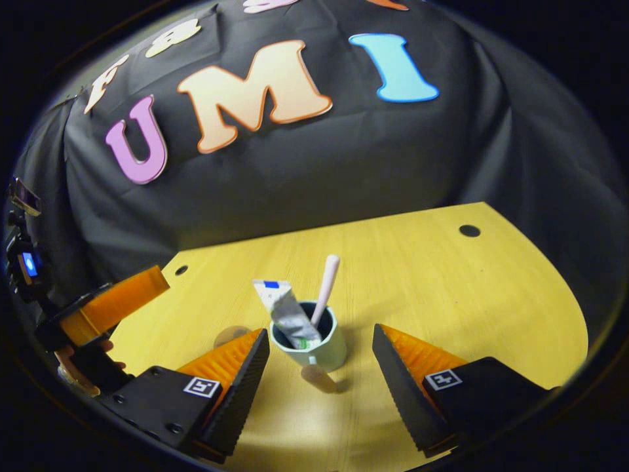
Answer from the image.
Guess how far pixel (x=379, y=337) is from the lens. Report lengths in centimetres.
The distance between the lens and pixel (x=379, y=337) is 13.0 centimetres.
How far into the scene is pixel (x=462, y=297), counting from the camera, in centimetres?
Pixel (x=462, y=297) lies at roughly 23.9 centimetres from the camera.
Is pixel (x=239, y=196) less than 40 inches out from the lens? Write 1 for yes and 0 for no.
1
